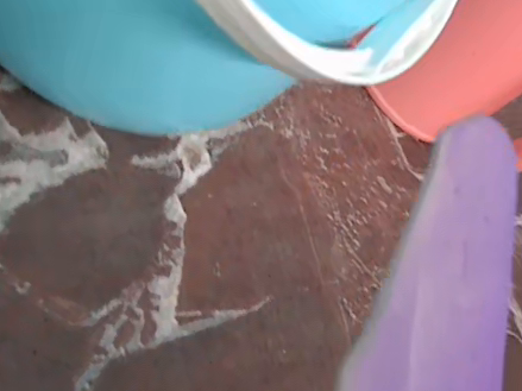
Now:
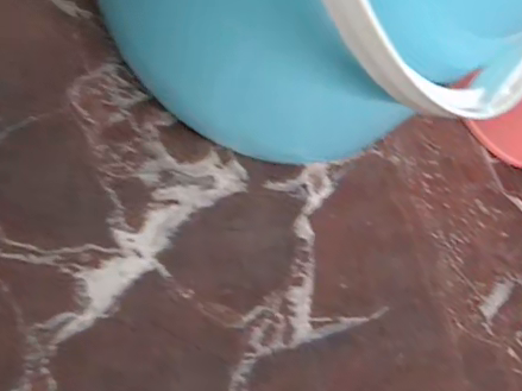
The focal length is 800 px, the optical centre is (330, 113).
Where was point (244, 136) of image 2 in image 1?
[99, 102]
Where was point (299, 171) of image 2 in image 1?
[171, 145]
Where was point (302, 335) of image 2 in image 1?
[166, 333]
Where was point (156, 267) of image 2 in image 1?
out of view
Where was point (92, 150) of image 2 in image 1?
out of view
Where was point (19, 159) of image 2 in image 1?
out of view
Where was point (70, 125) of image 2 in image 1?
out of view
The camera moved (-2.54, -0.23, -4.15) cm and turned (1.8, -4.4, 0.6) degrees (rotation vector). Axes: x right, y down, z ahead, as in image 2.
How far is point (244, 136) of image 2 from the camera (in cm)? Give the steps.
Match in image 1: (99, 102)
Lens distortion: small
With the camera's turn undone = (99, 102) rotated by (-1.8, 4.4, -0.6) degrees = (164, 129)
Parallax in x = 164 − 244 = -80 px
Pixels from centre = 164 − 330 = -166 px
Depth = (focal length × move right − pixels from centre × move ahead) / parallax = (800 × (-2.54) − (-166) × (-4.15)) / (-80) = (-2032 − 688.9) / (-80) = -2720.9 / (-80) = 34.0 cm
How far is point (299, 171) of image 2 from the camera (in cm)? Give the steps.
Match in image 1: (171, 145)
Lens distortion: small
With the camera's turn undone = (171, 145) rotated by (-1.8, 4.4, -0.6) degrees = (234, 171)
Parallax in x = 234 − 299 = -65 px
Pixels from centre = 234 − 330 = -96 px
Depth = (focal length × move right − pixels from centre × move ahead) / parallax = (800 × (-2.54) − (-96) × (-4.15)) / (-65) = (-2032 − 398.4) / (-65) = -2430.4 / (-65) = 37.4 cm
